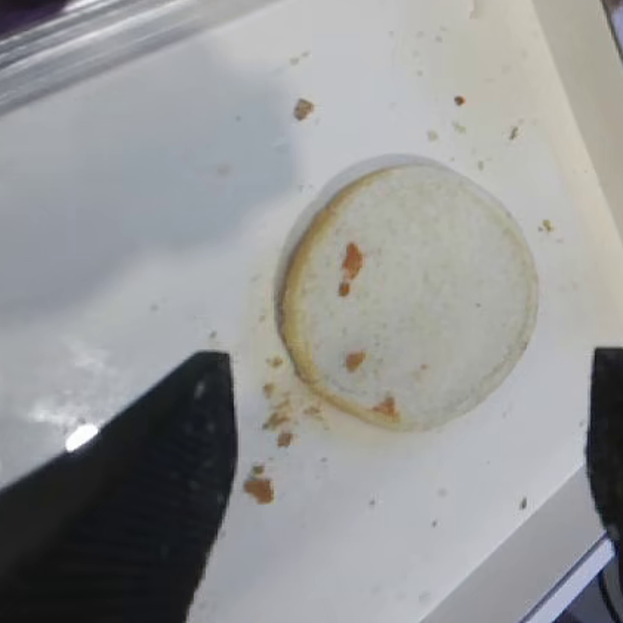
lateral correction for the tray at x=119, y=209: Left
the tray at x=119, y=209 distance to camera: 20 centimeters
